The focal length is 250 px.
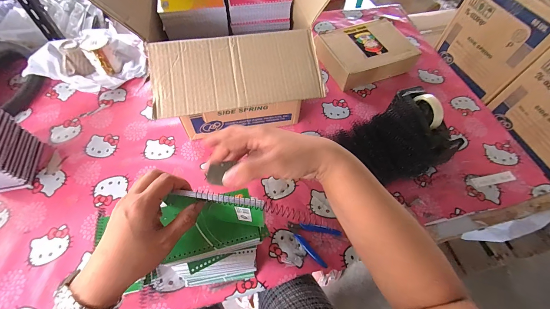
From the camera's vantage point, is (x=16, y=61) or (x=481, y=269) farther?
(x=481, y=269)

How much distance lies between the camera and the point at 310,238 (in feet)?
1.821

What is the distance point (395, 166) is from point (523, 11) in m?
0.519

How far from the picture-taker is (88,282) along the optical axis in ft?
0.762

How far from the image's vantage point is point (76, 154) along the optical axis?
0.652 meters

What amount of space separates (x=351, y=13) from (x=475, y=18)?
0.413 meters

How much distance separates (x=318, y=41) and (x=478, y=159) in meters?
0.574

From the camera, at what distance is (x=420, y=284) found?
25.7 centimetres

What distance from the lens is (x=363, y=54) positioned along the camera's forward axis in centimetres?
75.5

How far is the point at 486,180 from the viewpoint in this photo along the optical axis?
2.050 ft

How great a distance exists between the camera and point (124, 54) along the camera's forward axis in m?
0.807

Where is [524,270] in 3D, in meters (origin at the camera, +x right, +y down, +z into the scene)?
(1.061, 0.492, 1.058)

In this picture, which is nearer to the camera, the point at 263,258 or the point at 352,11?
the point at 263,258

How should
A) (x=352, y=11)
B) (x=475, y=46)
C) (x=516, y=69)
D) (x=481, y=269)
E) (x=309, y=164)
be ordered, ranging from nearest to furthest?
(x=309, y=164) < (x=516, y=69) < (x=475, y=46) < (x=352, y=11) < (x=481, y=269)

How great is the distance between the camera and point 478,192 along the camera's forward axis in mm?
612

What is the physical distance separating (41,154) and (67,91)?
230 millimetres

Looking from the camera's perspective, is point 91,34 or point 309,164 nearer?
point 309,164

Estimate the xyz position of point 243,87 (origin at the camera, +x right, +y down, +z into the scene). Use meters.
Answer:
(-0.054, -0.117, 0.429)

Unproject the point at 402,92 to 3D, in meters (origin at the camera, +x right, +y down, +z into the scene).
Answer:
(0.338, -0.164, 0.661)

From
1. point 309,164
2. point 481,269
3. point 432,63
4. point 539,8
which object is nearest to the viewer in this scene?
point 309,164

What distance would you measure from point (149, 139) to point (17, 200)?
315mm

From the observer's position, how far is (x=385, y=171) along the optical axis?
58.7cm

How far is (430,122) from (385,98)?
0.600ft
